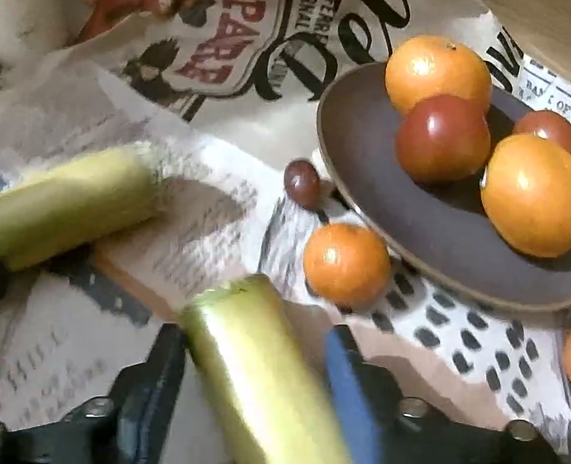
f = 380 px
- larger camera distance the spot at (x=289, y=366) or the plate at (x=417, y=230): the plate at (x=417, y=230)
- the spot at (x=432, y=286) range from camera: 16.2 centimetres
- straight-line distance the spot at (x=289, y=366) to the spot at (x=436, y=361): 7.0 centimetres
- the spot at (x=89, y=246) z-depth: 15.3 centimetres
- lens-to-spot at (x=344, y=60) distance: 28.0 centimetres
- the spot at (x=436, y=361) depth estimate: 13.8 centimetres
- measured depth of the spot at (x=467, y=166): 16.2 centimetres
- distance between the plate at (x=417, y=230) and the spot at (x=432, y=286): 2.7 centimetres
